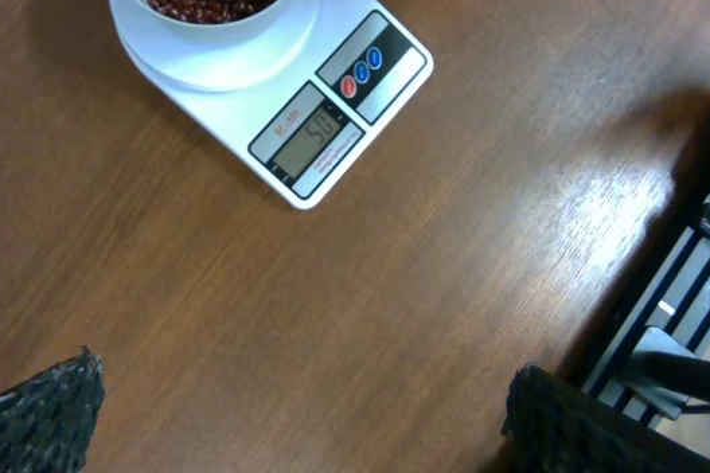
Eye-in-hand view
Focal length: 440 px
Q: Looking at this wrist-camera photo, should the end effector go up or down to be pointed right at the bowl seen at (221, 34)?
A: up
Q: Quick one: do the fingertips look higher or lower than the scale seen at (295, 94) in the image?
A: lower
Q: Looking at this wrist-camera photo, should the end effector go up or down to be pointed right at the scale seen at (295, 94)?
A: up
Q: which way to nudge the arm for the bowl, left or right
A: left
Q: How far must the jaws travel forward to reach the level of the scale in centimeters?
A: 24.8
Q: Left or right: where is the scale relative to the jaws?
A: left
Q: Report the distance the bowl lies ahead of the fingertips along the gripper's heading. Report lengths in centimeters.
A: 21.6
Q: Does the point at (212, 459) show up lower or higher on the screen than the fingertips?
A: lower
